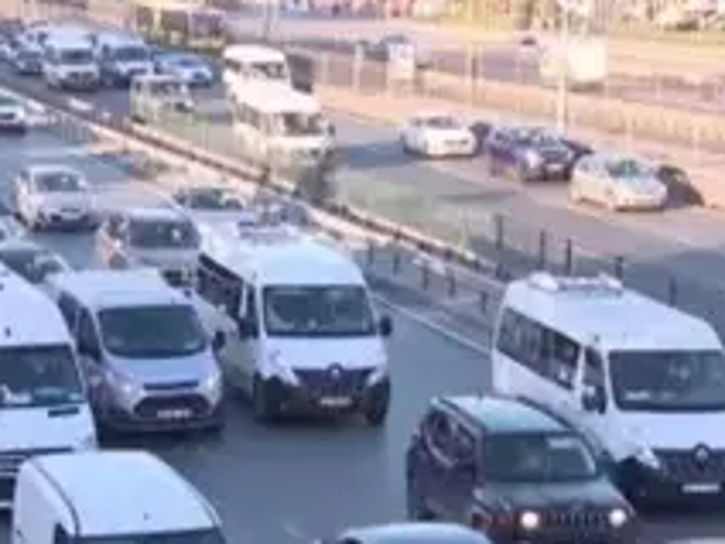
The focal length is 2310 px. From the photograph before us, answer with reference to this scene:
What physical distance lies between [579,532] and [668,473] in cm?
294

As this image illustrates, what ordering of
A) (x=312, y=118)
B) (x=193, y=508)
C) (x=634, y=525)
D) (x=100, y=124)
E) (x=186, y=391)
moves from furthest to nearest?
1. (x=100, y=124)
2. (x=312, y=118)
3. (x=186, y=391)
4. (x=634, y=525)
5. (x=193, y=508)

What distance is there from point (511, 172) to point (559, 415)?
39906 mm

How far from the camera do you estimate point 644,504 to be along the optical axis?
2503cm

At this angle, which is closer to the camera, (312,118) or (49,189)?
(49,189)

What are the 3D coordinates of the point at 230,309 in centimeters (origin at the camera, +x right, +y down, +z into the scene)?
(-176, 50, 3100)

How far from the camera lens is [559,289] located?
27.7 meters

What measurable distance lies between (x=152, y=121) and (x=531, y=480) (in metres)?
50.8

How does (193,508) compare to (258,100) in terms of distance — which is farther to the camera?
(258,100)

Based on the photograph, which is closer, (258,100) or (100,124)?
(258,100)

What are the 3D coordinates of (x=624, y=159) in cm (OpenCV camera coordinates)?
(667, -287, 5916)

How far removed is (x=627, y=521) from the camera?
22.3 metres

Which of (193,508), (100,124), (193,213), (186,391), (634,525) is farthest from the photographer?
(100,124)

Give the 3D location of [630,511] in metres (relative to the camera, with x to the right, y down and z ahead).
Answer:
(2.63, 2.34, 22.61)

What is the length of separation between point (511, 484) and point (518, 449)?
43 centimetres

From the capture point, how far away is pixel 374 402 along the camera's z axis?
2979cm

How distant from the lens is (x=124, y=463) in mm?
19848

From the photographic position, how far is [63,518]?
18648 millimetres

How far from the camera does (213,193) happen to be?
163 ft

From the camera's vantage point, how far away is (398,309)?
3994cm

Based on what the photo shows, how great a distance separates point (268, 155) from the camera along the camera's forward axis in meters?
60.8

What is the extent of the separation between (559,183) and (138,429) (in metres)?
37.2

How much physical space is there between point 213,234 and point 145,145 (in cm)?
3473
